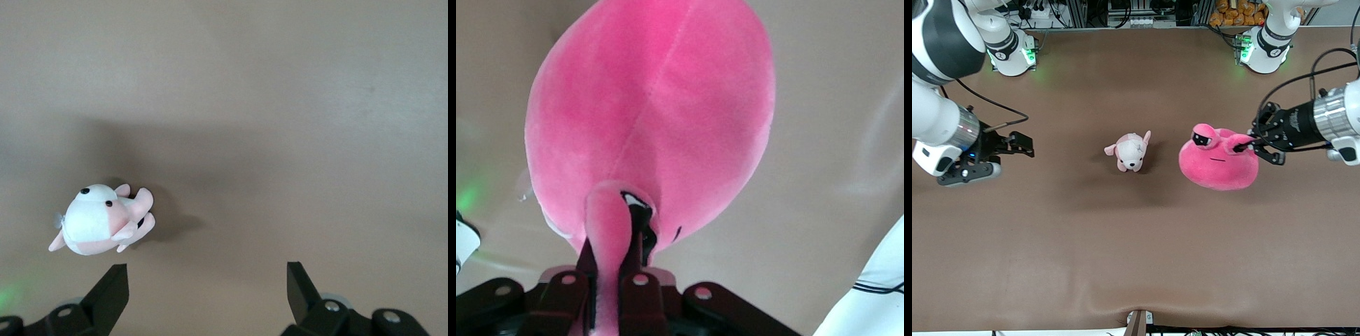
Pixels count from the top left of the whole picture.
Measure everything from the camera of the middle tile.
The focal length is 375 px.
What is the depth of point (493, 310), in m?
0.103
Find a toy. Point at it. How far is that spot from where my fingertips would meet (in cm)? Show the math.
Where the fingertips would meet: pixel (613, 267), depth ≈ 16.4 cm
Toy: pixel (654, 114), depth ≈ 17.2 cm
Forward = object depth − fingertip depth = 17.2 − 16.4 = 0.8 cm
Right of the fingertips ≈ 1.8 cm
Down from the fingertips ≈ -6.8 cm
Distance = √(forward² + right² + down²) = √(0.8² + 1.8² + (-6.8)²) = 7.1 cm
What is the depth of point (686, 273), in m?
0.971
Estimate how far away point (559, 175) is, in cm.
17.3
